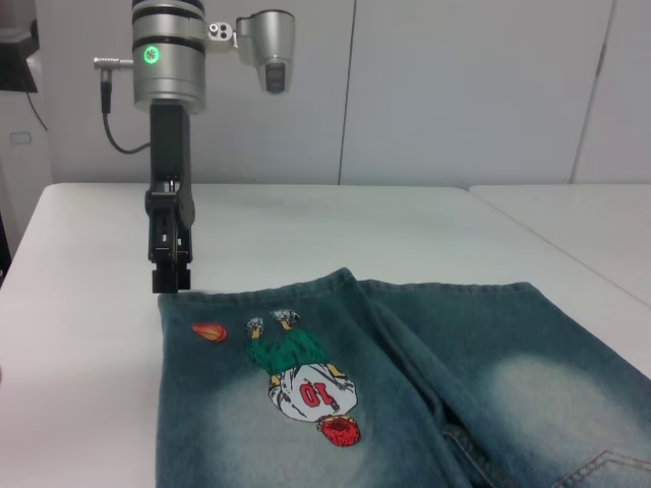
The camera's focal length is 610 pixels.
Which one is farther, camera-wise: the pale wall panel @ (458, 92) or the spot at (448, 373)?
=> the pale wall panel @ (458, 92)
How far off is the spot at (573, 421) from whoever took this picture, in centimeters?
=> 42.9 centimeters
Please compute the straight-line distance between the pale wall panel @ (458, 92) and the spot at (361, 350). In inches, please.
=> 21.4 inches
